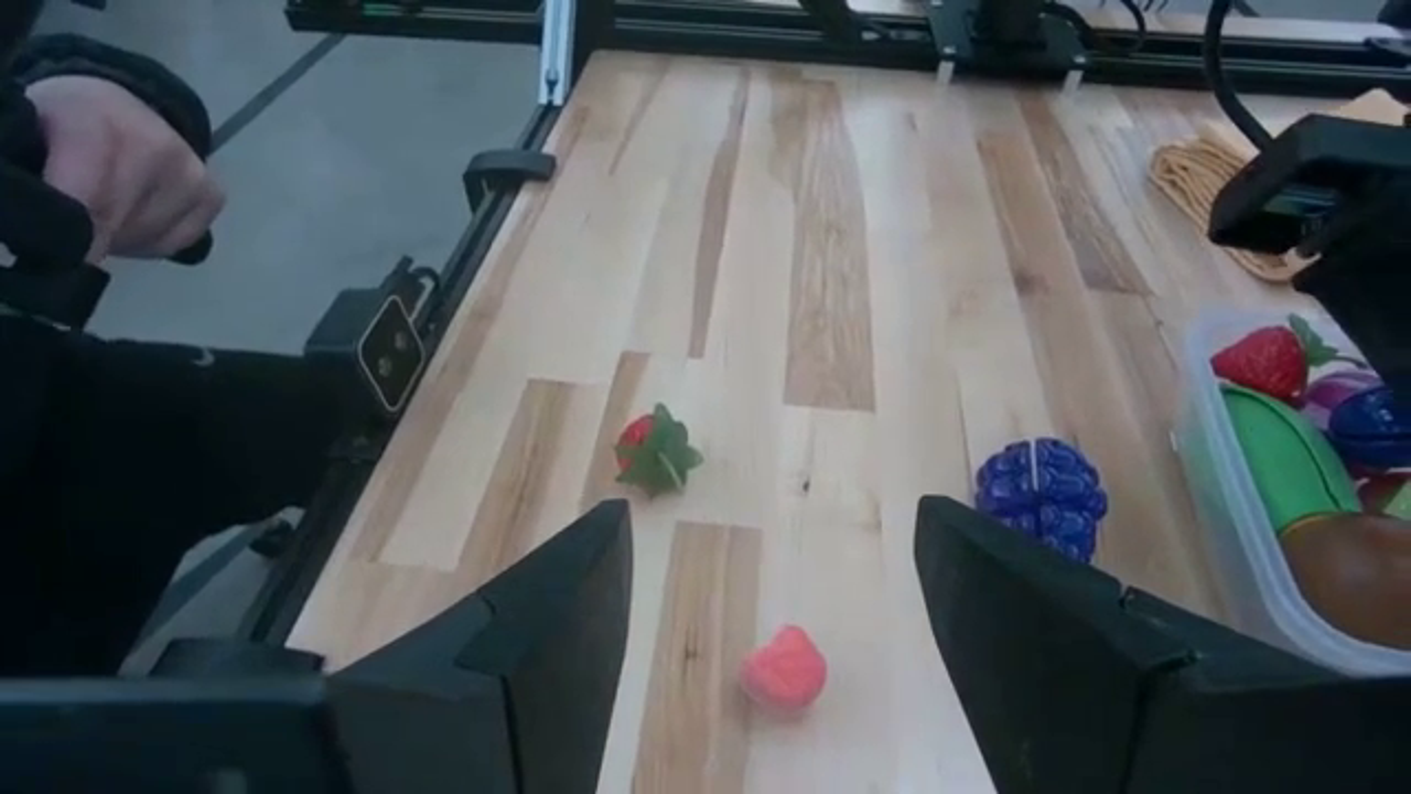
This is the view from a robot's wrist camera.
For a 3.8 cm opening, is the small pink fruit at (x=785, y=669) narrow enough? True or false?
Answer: True.
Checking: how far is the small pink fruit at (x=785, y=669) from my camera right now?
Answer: 247 mm.
